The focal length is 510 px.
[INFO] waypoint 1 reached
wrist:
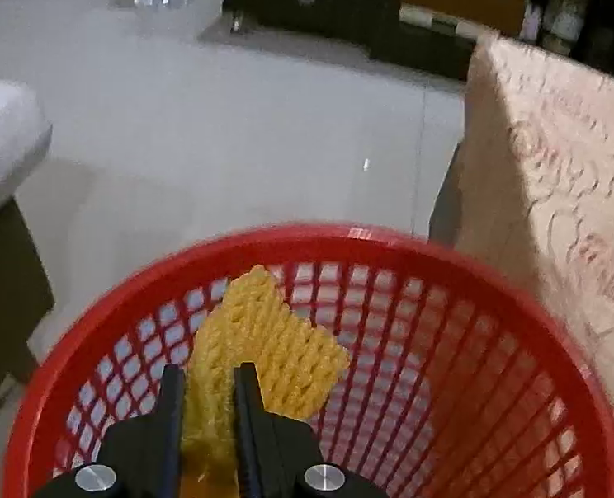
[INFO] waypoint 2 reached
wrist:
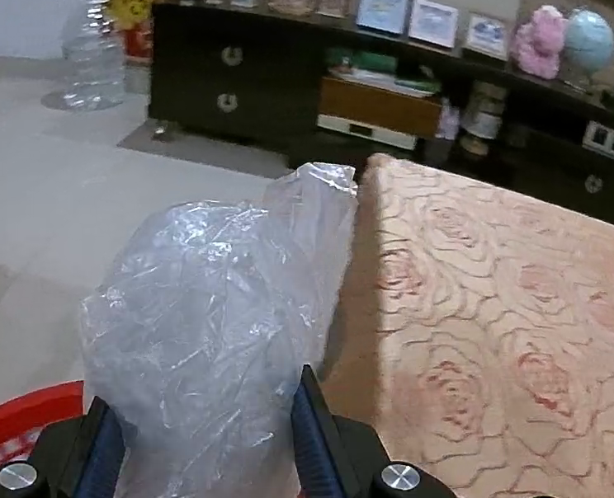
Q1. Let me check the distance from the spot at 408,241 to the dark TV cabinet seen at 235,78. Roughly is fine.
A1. Straight line: 1.02 metres.

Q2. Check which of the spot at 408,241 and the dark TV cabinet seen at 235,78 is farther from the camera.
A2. I think the dark TV cabinet seen at 235,78.

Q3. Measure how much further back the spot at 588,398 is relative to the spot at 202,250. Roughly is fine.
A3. Close to 0.28 metres.

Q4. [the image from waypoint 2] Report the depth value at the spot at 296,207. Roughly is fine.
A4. Close to 0.13 metres.

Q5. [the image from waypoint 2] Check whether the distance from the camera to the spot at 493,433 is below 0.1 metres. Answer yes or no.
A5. No

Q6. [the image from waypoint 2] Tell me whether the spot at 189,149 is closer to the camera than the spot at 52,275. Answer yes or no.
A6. No

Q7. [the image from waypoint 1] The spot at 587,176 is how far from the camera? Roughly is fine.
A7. I'd estimate 0.40 metres.

